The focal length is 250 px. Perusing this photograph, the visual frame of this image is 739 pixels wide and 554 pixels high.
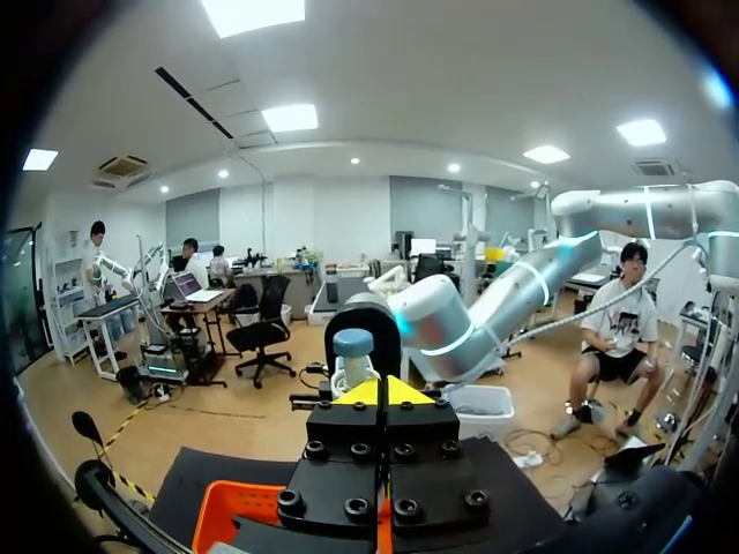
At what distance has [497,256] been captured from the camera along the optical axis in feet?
13.478

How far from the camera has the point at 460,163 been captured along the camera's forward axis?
3772mm

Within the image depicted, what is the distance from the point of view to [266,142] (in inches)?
106.90

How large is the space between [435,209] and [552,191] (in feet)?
10.132

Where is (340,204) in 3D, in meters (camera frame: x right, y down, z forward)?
(-0.825, -1.683, 4.705)

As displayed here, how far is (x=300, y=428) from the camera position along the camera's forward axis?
1377 mm

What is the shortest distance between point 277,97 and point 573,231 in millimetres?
2570

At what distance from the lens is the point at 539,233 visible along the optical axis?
13.331 feet

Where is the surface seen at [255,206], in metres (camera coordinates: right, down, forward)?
(-2.613, -1.719, 4.442)

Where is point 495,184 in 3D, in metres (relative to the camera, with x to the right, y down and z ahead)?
(2.739, -2.486, 5.015)

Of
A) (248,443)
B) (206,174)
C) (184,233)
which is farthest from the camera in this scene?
(184,233)

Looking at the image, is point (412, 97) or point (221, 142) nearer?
point (412, 97)

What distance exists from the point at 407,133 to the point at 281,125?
1669 millimetres

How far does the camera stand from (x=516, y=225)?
5.589m

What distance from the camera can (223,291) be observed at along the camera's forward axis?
2.043m

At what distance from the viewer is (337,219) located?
475.1cm

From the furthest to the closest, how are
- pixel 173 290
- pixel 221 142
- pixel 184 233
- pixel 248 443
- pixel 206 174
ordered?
pixel 184 233 → pixel 206 174 → pixel 173 290 → pixel 221 142 → pixel 248 443

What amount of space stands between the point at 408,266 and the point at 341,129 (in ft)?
8.935

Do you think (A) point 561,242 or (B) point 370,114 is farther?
(B) point 370,114

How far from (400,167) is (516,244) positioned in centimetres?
309.2

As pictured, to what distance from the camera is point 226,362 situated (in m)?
2.117

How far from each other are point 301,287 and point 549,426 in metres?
3.413

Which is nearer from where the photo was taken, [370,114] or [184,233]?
[370,114]
